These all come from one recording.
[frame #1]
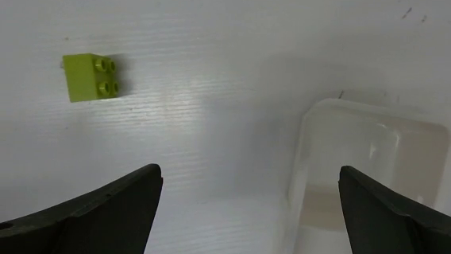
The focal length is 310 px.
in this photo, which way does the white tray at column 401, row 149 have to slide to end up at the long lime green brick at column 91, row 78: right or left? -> Left
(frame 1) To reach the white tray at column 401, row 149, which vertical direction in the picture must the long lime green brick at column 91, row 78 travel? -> Down
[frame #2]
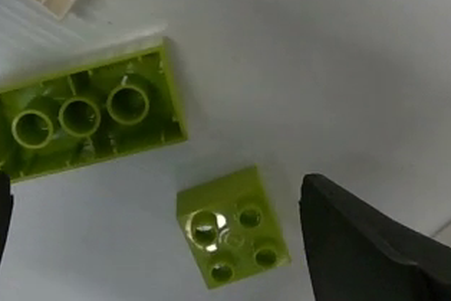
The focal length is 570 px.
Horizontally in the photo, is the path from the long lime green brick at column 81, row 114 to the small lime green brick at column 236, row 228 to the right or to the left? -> Right
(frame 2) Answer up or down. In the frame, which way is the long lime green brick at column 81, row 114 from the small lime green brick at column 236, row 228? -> Up
